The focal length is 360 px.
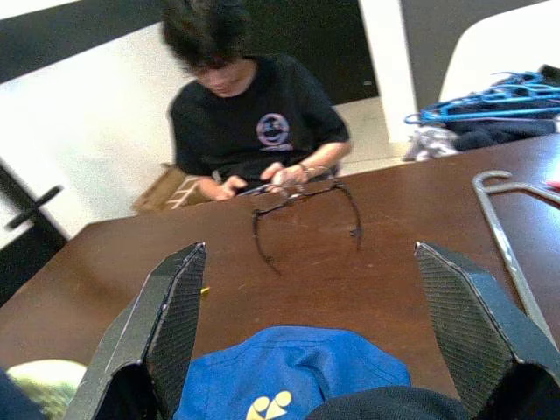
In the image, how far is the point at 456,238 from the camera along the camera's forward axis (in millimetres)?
335

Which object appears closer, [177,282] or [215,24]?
[177,282]

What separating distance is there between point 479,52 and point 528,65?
94 millimetres

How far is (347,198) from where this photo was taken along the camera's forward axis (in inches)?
17.83

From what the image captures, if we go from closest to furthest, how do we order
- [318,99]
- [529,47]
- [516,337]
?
1. [516,337]
2. [529,47]
3. [318,99]

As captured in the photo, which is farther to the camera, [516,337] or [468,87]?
[468,87]

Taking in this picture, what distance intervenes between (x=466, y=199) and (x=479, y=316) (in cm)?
33.8

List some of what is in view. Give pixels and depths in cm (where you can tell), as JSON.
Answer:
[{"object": "blue cap", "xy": [290, 372], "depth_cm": 27.5}, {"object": "grey metal hanger", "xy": [501, 233]}]

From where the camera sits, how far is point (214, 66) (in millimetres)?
759

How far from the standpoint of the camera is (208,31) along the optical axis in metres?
0.700

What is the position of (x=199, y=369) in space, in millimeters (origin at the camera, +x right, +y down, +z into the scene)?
(-69, 147, 315)

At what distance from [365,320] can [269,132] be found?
0.664 meters

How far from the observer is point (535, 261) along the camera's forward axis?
28.5 centimetres

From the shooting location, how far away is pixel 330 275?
14.09 inches

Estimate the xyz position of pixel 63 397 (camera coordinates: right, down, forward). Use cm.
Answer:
(-15.5, 14.2, 25.9)

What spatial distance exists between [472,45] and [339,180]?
0.497 meters

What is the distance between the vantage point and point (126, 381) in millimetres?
65

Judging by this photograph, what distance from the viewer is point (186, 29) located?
690 mm
